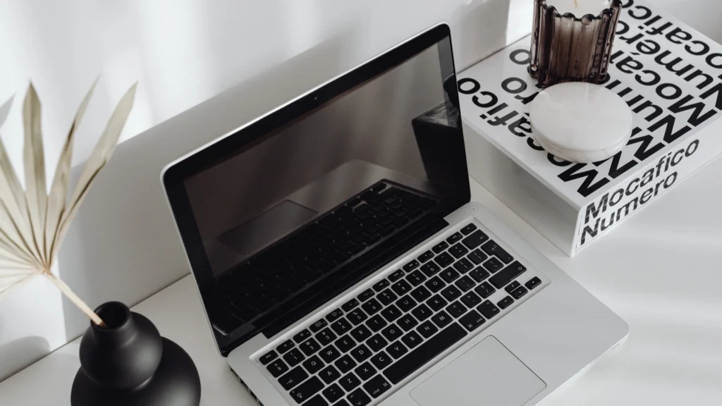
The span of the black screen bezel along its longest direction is 29.0 cm.
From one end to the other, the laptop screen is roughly 29.9 cm.
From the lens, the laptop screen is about 112.0 cm away.
